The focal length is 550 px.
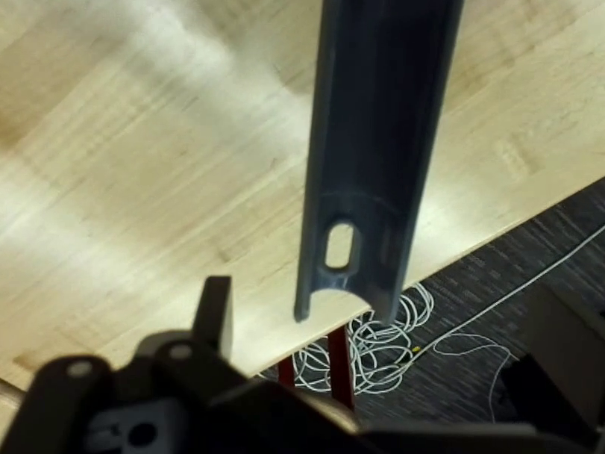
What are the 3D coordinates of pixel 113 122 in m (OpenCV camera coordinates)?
(-0.076, -0.042, 0.218)

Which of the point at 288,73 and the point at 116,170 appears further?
the point at 116,170

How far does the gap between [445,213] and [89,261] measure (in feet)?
0.557

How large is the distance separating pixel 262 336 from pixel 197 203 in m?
0.091

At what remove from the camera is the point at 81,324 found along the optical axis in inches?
11.15

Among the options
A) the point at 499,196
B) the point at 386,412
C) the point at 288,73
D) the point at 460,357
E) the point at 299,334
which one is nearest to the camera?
the point at 288,73

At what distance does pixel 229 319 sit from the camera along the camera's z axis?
135 millimetres

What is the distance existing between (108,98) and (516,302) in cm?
172.1

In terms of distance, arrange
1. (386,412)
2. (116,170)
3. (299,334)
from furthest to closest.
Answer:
(386,412) > (299,334) > (116,170)

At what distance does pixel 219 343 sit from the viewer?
0.123 metres

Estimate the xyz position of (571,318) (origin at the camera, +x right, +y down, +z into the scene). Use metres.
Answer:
(0.068, 0.023, 0.141)

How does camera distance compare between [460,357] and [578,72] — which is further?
[460,357]

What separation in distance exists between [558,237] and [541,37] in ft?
4.979

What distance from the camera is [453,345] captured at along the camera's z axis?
72.10 inches

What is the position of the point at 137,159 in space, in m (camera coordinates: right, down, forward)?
(-0.069, -0.028, 0.228)

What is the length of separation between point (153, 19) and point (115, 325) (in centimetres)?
16.0

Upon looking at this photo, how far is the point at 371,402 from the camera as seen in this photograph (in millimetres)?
1997

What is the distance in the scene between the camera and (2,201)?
0.781 ft

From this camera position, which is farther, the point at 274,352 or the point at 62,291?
the point at 274,352

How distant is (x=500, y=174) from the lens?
24.6 centimetres

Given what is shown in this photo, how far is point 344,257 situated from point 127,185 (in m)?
0.104

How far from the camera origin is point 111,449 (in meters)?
0.107

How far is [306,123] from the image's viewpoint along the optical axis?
22.3 centimetres
